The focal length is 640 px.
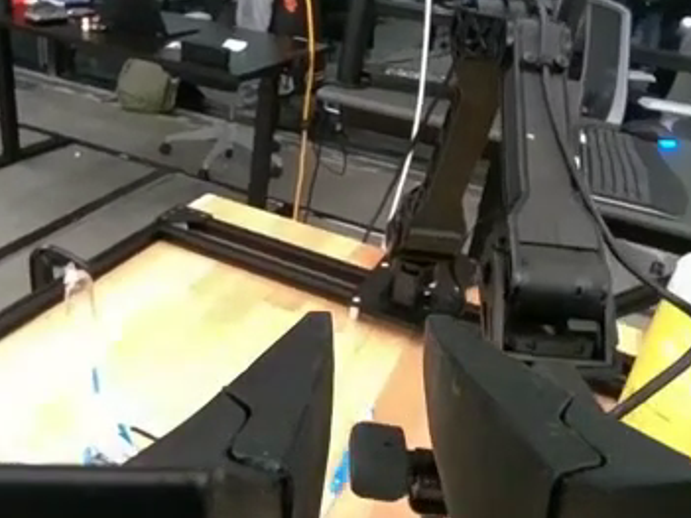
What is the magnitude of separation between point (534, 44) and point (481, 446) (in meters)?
0.47

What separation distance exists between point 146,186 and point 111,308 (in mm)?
2430

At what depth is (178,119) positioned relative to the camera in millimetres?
3819

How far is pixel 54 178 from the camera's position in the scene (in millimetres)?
2981

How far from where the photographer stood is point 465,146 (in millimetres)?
631

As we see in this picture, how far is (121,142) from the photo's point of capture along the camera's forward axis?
3.47 m

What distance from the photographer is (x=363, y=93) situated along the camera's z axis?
1.23 metres

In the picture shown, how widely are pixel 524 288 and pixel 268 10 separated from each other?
9.870 feet

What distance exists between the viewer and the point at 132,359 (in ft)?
2.23

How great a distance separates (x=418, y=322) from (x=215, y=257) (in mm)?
298

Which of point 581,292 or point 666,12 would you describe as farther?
point 666,12

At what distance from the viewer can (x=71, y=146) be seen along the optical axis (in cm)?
332.3

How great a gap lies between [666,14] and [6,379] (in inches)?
144.54

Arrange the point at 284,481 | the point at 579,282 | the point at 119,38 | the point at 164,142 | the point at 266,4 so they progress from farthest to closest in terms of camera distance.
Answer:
the point at 164,142 > the point at 266,4 > the point at 119,38 > the point at 579,282 > the point at 284,481

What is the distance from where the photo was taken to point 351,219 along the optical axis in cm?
303.7

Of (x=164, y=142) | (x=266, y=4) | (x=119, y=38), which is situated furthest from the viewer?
(x=164, y=142)

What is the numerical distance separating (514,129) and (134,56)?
6.613ft

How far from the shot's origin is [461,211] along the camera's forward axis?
0.70 meters

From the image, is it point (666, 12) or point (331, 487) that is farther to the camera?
point (666, 12)

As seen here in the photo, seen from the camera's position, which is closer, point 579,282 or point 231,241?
point 579,282

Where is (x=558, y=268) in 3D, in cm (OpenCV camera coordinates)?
(13.3, 0.6, 40.6)

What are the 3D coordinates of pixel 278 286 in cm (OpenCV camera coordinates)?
(-9.1, 3.6, 85.2)

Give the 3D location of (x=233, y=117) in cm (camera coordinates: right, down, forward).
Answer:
(-64.4, -81.1, 357.8)
